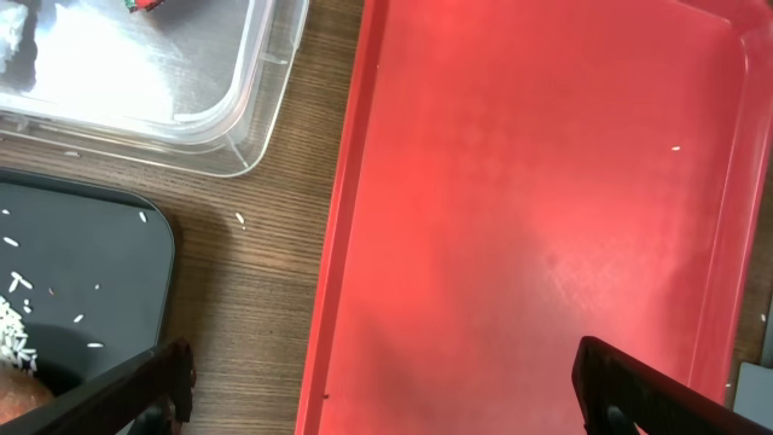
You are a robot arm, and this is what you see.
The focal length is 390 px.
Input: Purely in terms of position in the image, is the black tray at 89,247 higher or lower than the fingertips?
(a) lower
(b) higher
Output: (b)
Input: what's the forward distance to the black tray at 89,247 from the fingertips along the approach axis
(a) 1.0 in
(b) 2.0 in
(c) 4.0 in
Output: (c)
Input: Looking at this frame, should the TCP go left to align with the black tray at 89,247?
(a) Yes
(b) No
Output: (a)
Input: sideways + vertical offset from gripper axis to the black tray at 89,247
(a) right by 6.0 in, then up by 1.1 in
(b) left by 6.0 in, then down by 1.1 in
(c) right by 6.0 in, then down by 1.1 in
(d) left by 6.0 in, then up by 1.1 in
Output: (b)
